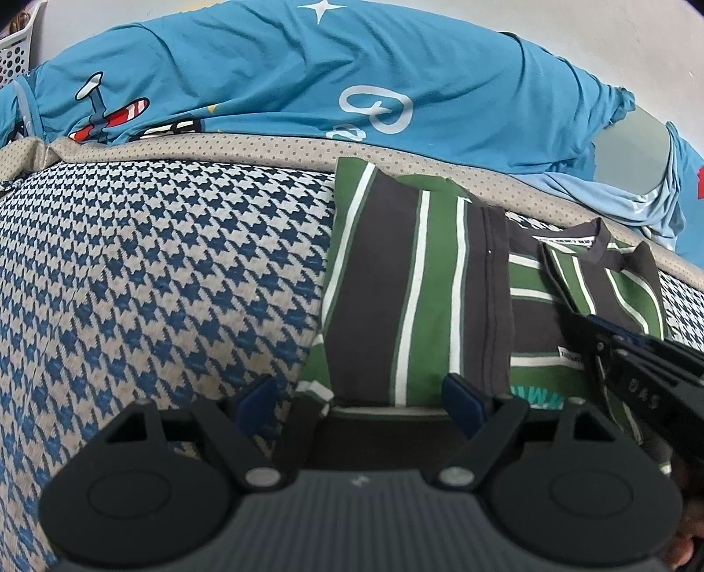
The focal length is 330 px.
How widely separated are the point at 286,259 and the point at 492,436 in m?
0.179

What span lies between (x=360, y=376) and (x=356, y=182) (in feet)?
0.449

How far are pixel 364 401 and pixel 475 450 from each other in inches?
3.79

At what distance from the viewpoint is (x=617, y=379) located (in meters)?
0.139

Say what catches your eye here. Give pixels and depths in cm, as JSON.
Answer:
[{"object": "houndstooth bed cover", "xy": [154, 273], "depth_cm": 19.8}]

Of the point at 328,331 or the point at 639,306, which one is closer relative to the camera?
the point at 328,331

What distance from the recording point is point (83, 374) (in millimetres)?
145

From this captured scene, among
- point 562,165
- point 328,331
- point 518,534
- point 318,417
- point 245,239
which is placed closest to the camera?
point 518,534

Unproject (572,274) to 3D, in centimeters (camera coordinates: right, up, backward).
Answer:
(17.5, 2.4, -22.8)

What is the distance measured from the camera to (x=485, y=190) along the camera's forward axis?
287 millimetres

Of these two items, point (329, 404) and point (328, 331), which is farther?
point (328, 331)

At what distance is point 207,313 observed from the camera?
18.6 centimetres

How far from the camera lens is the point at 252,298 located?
0.197 m

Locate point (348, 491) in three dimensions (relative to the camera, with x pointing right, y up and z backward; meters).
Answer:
(-0.002, -0.035, -0.054)

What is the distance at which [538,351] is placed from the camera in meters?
0.185

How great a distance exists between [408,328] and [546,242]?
16.4cm

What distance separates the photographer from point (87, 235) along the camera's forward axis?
0.211 metres

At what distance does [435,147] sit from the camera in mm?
293
